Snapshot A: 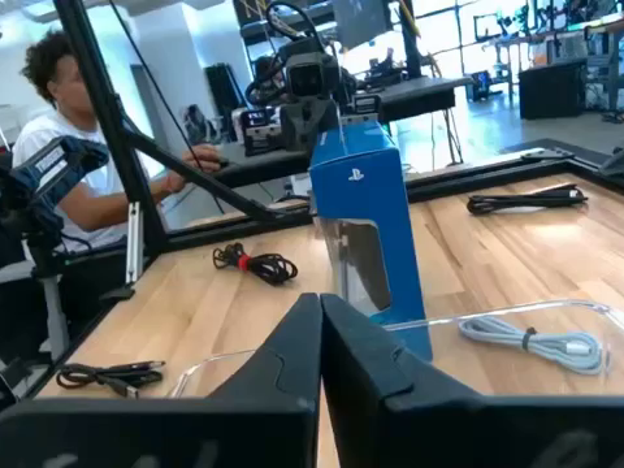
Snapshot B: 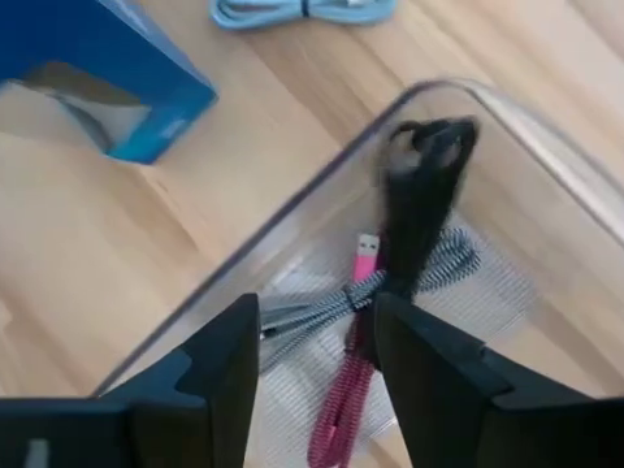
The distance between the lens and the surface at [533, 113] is 253 mm.
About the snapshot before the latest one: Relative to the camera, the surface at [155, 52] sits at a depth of 4516 mm.
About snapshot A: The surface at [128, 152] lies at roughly 709 mm from the camera.
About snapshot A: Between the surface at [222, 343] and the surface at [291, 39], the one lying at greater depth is the surface at [291, 39].
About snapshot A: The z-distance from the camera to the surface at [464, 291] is 452 mm.
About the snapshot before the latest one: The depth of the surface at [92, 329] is 547 mm.
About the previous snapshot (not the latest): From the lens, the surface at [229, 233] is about 772 mm away.
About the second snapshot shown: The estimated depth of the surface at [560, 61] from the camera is 250 mm.
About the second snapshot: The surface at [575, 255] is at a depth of 255 mm.
